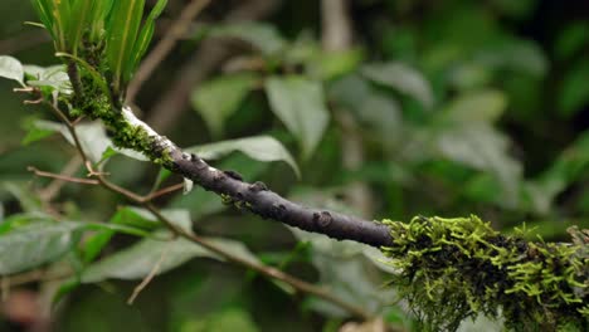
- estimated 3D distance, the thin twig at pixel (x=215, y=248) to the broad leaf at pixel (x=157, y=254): 3.2 cm
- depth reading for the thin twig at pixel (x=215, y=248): 51.6 cm
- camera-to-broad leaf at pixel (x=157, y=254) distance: 52.9 cm
